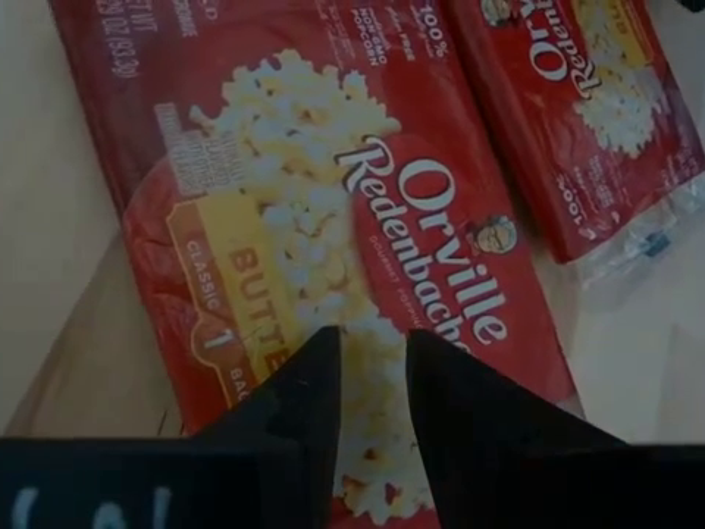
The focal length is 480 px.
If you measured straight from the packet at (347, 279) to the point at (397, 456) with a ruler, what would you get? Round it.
4 cm
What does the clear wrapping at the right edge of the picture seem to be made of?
It seems to be made of thin, see-through plastic.
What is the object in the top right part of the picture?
It is a red packet of Orville Redenbacher's popcorn.
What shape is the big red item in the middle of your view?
It is a flat rectangle.
